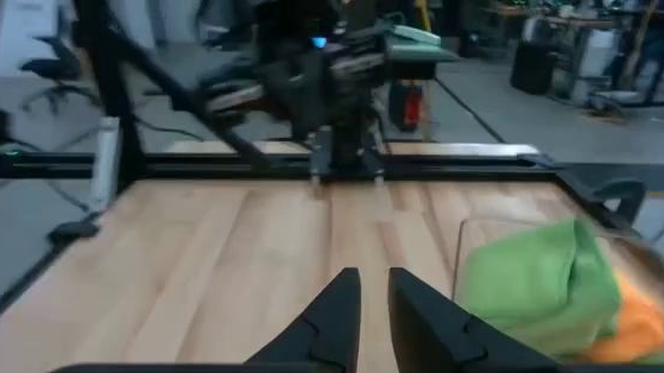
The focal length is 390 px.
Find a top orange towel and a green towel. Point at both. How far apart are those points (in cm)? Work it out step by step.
Top orange towel: pixel (639, 339), depth: about 26.0 cm
Green towel: pixel (542, 292), depth: about 25.2 cm
Offset across the image: about 7.8 cm
Depth offset = 26.0 - 25.2 = 0.8 cm
Straight-line distance = sqrt(offset across the image^2 + depth offset^2) = sqrt(7.8^2 + 0.8^2) = 7.8 cm
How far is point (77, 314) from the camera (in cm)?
39.0
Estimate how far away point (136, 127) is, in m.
0.616
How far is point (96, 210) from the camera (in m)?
0.560
